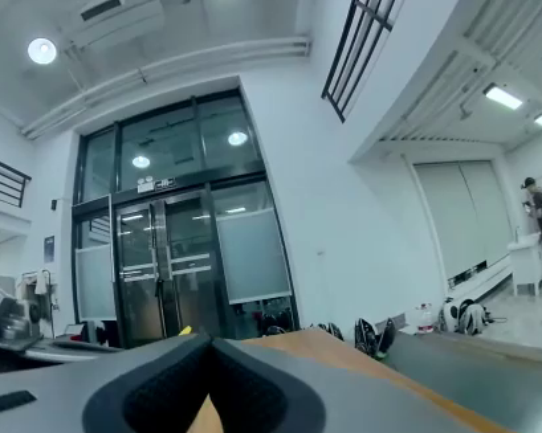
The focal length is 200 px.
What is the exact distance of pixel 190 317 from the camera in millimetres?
2290

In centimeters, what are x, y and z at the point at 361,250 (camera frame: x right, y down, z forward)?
(115.0, 41.1, 254.4)

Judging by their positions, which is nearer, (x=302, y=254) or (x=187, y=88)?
(x=302, y=254)

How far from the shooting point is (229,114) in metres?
3.284

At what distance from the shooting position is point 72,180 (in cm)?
247.3

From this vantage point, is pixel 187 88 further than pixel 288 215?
Yes

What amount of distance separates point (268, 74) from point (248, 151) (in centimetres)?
148.2

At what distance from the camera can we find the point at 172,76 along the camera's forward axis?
288.0 centimetres

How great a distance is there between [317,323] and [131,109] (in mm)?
4486

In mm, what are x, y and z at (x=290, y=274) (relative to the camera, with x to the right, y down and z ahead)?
(271, 738, 2557)

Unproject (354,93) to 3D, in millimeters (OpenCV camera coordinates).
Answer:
(1165, -1621, 2539)

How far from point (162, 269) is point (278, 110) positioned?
2.911 metres

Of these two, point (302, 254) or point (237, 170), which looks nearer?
point (302, 254)

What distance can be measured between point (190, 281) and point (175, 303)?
1.227 feet

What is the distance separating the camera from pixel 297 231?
2.526 meters

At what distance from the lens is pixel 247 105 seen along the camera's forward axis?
314.4cm

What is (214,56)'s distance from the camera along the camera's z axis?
2832 mm

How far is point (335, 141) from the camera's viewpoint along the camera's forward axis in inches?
115.62

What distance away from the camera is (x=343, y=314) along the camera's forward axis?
2.312 meters

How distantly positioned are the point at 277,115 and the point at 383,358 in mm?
3216

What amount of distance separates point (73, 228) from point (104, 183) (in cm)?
96.5
